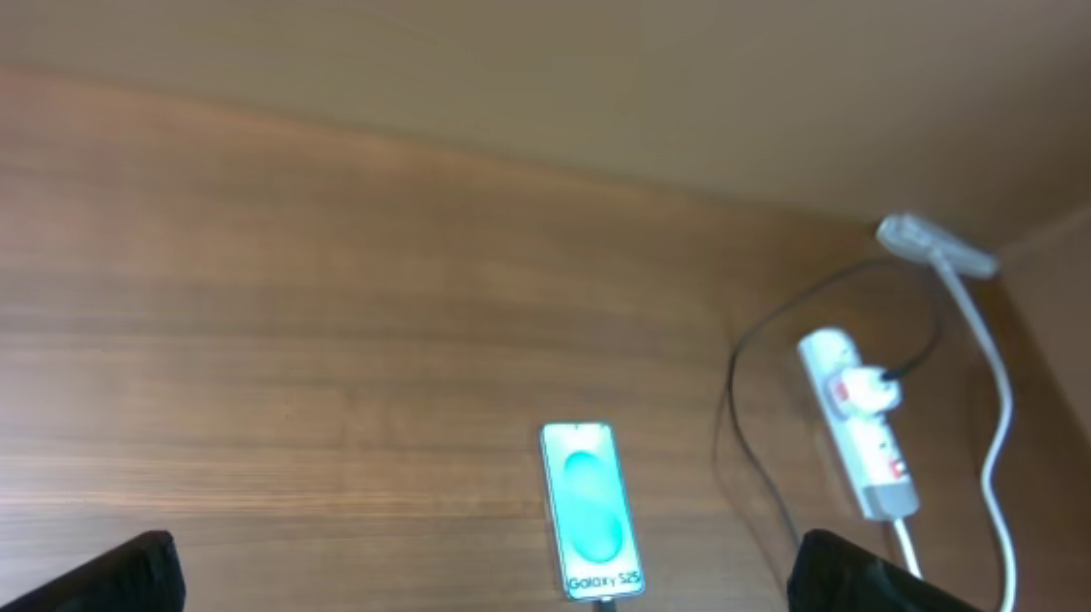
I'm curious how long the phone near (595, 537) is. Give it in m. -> around 0.144 m
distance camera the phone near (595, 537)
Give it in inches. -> around 20.2 in
